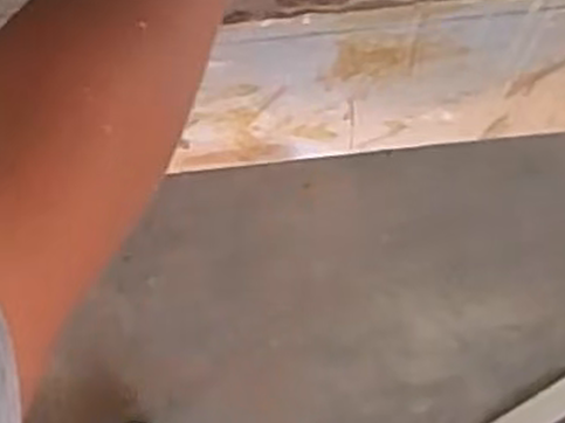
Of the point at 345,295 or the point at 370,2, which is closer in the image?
the point at 370,2

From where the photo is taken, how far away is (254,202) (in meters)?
1.317

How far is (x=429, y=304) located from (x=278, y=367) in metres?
0.223

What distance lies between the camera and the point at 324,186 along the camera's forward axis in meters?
1.324

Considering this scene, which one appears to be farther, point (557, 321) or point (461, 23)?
point (557, 321)

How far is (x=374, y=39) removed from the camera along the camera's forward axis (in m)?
0.523

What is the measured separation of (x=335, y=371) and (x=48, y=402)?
0.382m

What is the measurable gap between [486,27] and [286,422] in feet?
2.635

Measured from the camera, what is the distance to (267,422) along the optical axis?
4.010 ft

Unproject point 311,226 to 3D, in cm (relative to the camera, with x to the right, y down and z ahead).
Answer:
(4.0, 2.1, 131.0)

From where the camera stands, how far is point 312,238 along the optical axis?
130.5 cm

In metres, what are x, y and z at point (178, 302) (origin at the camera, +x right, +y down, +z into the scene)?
(-0.144, 0.125, 1.279)

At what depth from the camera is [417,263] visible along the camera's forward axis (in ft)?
4.248

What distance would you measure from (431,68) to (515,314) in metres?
0.787

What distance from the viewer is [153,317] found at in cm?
127.0

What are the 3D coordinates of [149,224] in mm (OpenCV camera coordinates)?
(-186, 19, 1294)

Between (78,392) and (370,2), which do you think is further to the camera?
(78,392)

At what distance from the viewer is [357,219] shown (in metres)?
1.309

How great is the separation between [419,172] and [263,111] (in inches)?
29.86

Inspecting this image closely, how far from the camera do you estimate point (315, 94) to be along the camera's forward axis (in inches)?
22.71

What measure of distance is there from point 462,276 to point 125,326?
0.465 metres
